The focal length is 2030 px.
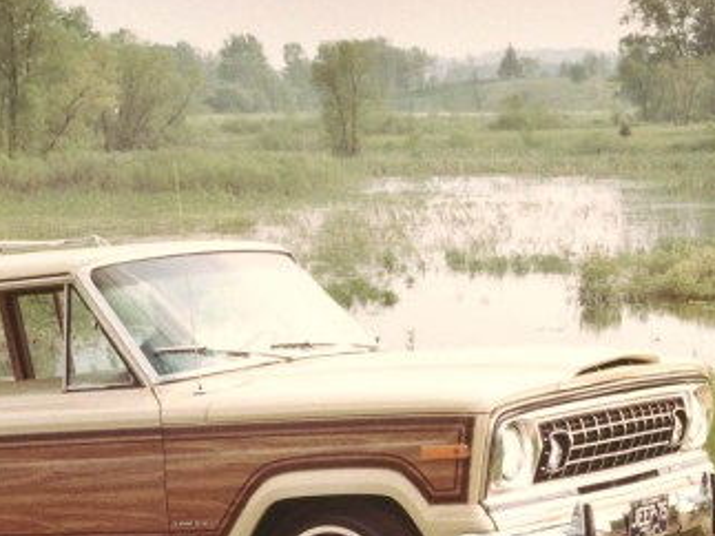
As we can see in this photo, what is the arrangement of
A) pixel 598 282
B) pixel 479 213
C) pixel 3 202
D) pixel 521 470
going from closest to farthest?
pixel 521 470 < pixel 598 282 < pixel 479 213 < pixel 3 202

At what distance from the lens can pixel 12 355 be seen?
9.58 meters

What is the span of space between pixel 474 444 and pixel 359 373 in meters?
0.86

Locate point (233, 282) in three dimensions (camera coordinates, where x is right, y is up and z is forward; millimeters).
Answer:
(-566, -66, 9241)

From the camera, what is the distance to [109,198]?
72.1 metres

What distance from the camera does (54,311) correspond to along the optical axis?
9.25 metres

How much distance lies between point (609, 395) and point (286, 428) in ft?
4.53

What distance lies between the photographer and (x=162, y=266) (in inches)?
358

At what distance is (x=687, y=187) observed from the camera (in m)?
72.7

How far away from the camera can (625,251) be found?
46.4m

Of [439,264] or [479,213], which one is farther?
[479,213]

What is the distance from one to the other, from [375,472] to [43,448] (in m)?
1.71

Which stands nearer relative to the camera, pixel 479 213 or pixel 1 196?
pixel 479 213

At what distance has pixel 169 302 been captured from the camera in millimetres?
8917

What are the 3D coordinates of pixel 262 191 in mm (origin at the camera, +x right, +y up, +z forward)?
(-3454, 2772, 73564)

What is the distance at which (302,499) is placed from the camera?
8088mm

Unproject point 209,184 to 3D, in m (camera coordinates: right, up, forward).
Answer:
(-5.46, 3.06, 74.56)

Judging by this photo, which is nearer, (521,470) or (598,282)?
(521,470)

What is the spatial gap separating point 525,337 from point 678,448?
25.4 meters

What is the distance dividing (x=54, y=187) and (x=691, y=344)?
46.4 meters

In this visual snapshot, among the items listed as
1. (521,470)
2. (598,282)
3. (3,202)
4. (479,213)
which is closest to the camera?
(521,470)

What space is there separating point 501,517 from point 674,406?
5.15 ft

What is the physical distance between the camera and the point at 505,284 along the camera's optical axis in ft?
143
